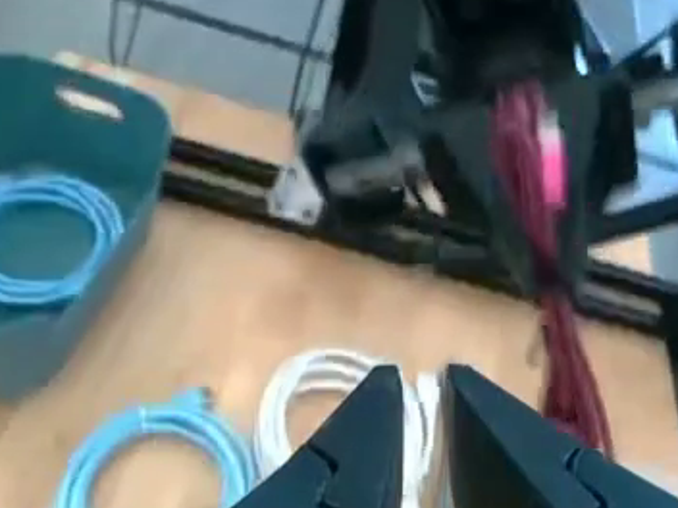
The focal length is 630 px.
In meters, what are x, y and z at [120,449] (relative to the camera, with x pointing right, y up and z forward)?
(-0.162, -0.146, 0.463)

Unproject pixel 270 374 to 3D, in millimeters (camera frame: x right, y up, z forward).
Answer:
(-58, -103, 530)

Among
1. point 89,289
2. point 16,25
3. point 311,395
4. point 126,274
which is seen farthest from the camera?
point 16,25

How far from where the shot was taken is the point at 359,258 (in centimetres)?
63.8

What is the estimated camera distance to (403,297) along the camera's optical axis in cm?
61.6

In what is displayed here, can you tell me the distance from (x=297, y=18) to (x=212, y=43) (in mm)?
404

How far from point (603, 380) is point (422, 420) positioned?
20.5cm

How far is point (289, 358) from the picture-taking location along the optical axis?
1.752 ft

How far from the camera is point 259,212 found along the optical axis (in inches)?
25.04

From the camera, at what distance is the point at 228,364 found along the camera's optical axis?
529 mm

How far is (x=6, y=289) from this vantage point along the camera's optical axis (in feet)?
1.672

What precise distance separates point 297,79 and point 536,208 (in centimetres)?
218.2

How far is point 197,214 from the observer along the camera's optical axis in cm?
63.6

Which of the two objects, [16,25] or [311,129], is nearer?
[311,129]

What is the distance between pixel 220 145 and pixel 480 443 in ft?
2.170

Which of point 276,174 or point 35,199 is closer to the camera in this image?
point 35,199

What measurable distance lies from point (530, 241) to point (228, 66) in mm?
2204

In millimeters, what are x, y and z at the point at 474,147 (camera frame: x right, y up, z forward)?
(50, 39, 229)

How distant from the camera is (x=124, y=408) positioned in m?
0.485

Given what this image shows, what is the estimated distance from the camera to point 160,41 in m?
2.285

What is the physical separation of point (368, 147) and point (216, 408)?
1.013ft

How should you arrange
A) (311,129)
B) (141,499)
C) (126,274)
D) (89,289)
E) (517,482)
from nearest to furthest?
(517,482) < (311,129) < (141,499) < (89,289) < (126,274)

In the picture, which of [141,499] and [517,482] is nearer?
[517,482]
